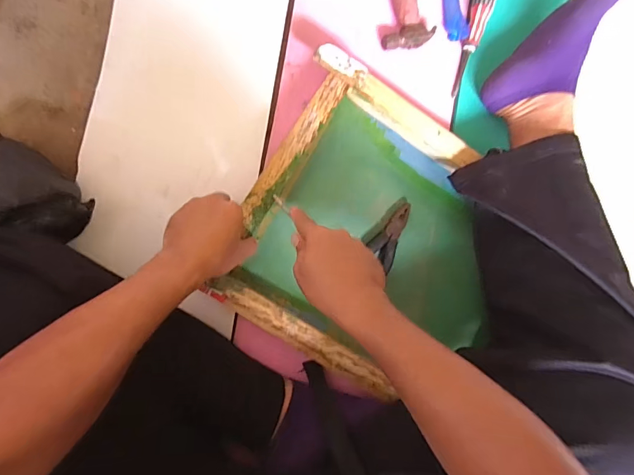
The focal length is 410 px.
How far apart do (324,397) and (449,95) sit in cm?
47.6

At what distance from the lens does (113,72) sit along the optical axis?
513 mm

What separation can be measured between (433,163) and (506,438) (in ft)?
1.281

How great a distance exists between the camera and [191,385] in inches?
19.52

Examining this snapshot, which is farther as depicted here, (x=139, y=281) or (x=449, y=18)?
(x=449, y=18)

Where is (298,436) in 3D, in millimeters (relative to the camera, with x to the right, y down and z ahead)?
(-25, 246, 521)

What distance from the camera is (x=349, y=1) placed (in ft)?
1.951

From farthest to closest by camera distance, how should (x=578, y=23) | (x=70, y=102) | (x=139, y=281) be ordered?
(x=578, y=23) → (x=70, y=102) → (x=139, y=281)

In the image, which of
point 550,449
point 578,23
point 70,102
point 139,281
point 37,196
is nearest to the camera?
point 550,449

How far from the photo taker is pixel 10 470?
0.889ft

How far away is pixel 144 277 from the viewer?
1.303ft

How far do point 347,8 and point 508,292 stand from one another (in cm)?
45.9

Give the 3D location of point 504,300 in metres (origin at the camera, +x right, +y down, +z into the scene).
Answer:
(0.247, 0.081, 0.569)

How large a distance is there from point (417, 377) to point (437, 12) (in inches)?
20.79

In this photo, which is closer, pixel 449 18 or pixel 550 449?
pixel 550 449

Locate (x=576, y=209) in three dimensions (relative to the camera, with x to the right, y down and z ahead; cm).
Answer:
(33.7, -3.8, 55.8)

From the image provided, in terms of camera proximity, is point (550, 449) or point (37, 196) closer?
point (550, 449)

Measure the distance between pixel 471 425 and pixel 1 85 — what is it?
65.2cm

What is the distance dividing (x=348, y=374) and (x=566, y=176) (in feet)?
1.305

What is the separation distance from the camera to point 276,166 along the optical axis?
0.543 metres

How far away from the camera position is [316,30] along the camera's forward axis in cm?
57.9

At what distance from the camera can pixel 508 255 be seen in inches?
21.91

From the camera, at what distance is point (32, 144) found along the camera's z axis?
50.5cm
